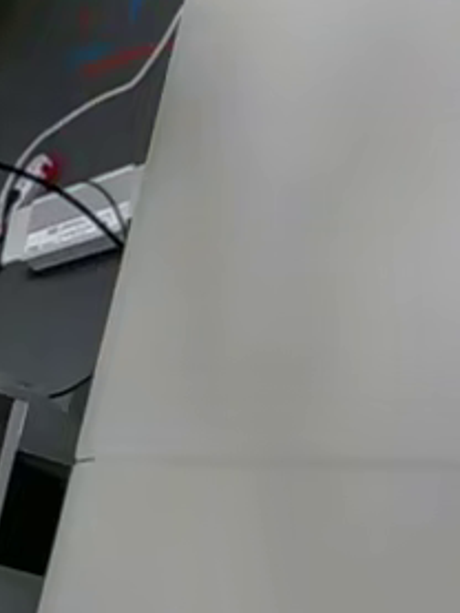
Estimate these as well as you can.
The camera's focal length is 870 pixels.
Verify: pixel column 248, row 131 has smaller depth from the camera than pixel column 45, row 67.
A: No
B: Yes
B: Yes
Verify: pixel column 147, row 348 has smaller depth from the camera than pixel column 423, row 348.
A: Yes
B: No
B: No
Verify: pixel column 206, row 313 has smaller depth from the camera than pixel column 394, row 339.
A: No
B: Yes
A: No
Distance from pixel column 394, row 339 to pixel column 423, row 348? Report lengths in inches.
0.5 inches
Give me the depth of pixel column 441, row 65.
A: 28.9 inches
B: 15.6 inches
B: 15.6 inches
